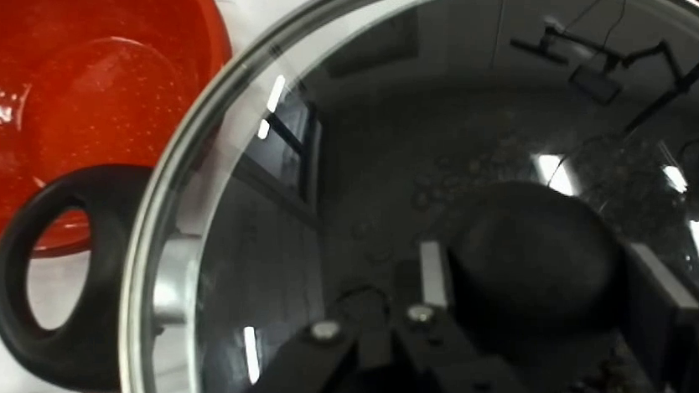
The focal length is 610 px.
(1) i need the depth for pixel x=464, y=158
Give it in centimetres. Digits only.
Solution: 21.8
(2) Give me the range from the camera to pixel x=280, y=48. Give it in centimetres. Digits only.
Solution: 22.7
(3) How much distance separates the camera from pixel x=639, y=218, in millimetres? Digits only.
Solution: 206
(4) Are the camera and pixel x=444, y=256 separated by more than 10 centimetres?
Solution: Yes
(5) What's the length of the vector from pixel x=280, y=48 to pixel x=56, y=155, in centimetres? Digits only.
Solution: 18.3
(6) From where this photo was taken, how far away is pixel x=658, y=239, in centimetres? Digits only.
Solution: 20.5
